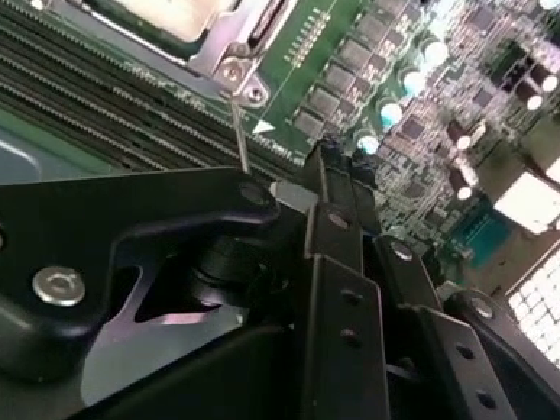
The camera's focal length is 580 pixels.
the thin metal locking lever near <240, 133> ↔ point <482, 210> distance (cm) = 10.4
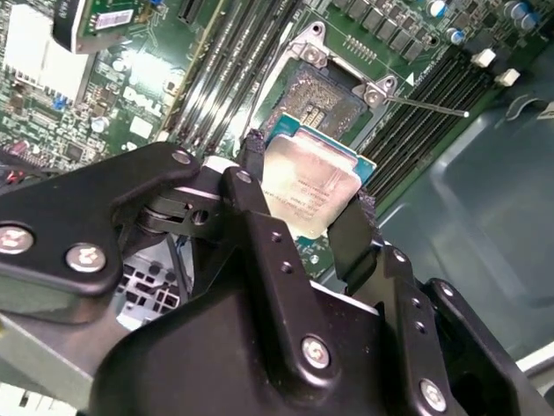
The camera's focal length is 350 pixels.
the thin metal locking lever near <427, 105> ↔ the cpu near <316, 193> distance (cm) = 12.2
